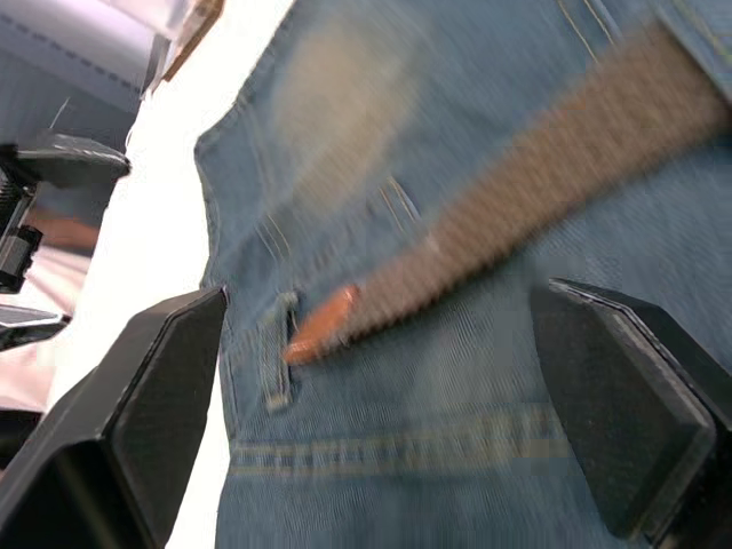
[request] Which is further into the scene, the spot at x=293, y=181 or the spot at x=268, y=157?
[reply] spot at x=268, y=157
[request] Which has more distance from the camera: the spot at x=325, y=429 or the spot at x=695, y=319?
[reply] spot at x=325, y=429
[request] If I'm looking through this camera, how far away is the spot at x=652, y=414 in meters?
[reply] 0.062
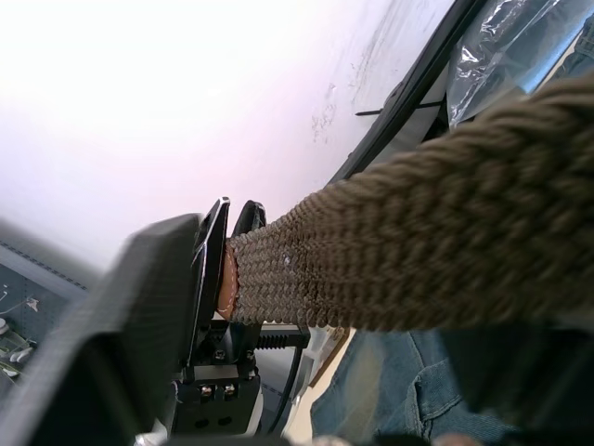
[request] Which is further into the scene, the spot at x=39, y=15 or the spot at x=222, y=423?
[reply] spot at x=39, y=15
[request] Which has more distance from the camera: the spot at x=131, y=291 or the spot at x=260, y=342?
[reply] spot at x=260, y=342
[request] If I'm looking through this camera, how far away is the spot at x=197, y=389 in meters?
[reply] 0.165
